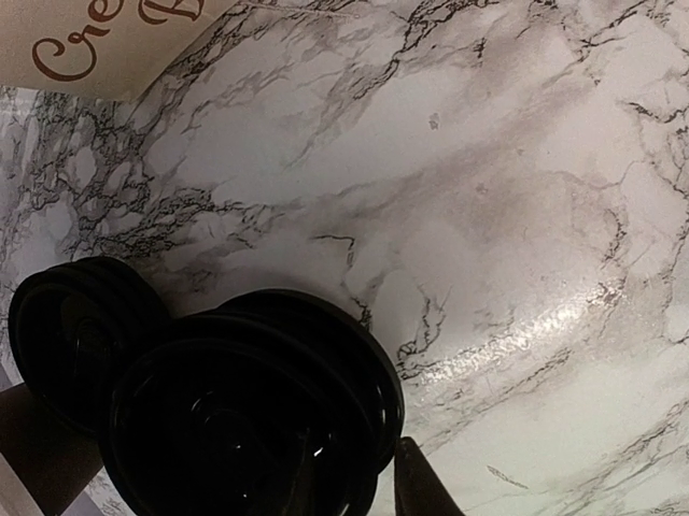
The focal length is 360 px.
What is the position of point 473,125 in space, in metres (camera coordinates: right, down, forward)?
(0.041, -0.047, 0.112)

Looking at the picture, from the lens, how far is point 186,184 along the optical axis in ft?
0.469

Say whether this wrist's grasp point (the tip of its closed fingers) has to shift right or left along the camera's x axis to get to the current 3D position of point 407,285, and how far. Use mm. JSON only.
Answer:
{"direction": "right", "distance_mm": 19}

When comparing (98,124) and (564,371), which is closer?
(564,371)

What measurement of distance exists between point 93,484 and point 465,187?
416 mm

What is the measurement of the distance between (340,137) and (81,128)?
15.0cm

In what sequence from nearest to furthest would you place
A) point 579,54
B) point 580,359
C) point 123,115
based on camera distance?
point 579,54 → point 580,359 → point 123,115

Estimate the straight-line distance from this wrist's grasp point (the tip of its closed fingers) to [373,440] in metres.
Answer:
0.007

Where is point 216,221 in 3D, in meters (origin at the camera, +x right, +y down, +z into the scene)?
(-0.056, -0.018, 0.143)

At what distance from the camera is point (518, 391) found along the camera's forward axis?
0.131 m

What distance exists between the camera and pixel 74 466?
0.137 metres

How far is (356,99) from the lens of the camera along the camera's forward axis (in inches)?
4.69

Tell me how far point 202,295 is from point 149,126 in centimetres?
8.2

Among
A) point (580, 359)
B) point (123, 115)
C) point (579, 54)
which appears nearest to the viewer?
point (579, 54)

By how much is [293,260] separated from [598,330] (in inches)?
4.84

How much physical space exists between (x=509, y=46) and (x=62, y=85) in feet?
0.531

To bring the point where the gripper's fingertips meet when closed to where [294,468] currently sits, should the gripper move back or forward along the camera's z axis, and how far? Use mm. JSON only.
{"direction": "back", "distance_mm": 17}

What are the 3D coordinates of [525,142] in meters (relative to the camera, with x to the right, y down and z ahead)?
(0.059, -0.042, 0.109)

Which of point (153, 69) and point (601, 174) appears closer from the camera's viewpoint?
point (601, 174)

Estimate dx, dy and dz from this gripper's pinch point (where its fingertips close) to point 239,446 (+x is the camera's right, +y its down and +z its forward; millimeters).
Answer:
(-39, 9, 16)

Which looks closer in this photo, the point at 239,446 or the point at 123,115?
the point at 239,446

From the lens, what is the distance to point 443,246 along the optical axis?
0.125m

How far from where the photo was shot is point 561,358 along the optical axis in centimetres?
12.3

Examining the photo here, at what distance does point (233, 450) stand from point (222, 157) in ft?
0.364

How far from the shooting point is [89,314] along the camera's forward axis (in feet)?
0.444

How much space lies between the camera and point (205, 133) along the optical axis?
5.33 inches

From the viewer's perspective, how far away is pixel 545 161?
0.358 ft
